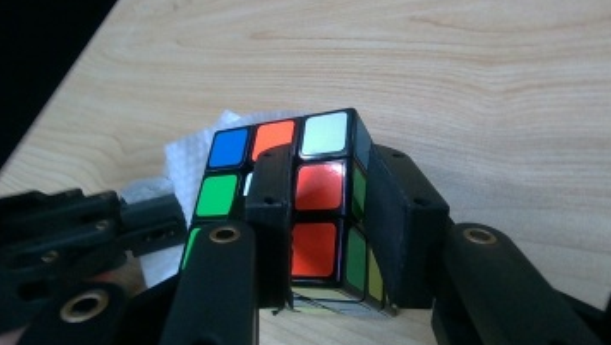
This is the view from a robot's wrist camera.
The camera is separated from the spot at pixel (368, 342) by 5.4 inches.
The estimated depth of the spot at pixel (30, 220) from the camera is 6.3 inches.
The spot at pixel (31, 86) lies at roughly 18.3 inches from the camera.
